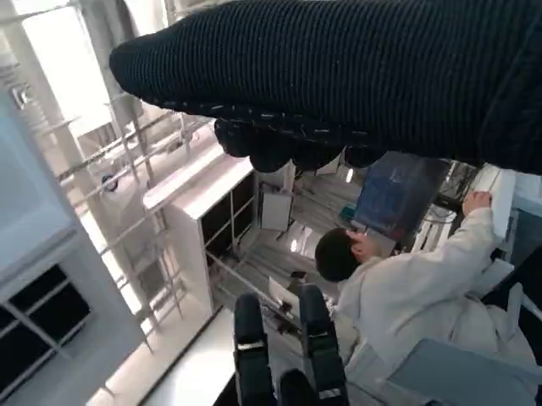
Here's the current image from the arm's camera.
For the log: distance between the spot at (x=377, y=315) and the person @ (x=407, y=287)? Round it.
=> Going straight from the spot at (x=377, y=315) to the person @ (x=407, y=287) covers 12cm.
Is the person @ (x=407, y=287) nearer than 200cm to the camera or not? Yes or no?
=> Yes.
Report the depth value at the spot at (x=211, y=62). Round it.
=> Relative to the camera, the spot at (x=211, y=62) sits at a depth of 8cm.
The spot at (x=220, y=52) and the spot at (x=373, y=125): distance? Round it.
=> The Euclidean distance from the spot at (x=220, y=52) to the spot at (x=373, y=125) measures 4cm.
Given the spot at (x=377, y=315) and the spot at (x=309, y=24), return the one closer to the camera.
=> Of the spot at (x=309, y=24) and the spot at (x=377, y=315), the one nearer the lens is the spot at (x=309, y=24).
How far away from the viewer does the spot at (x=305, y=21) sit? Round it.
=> The range from the camera to the spot at (x=305, y=21) is 7cm.
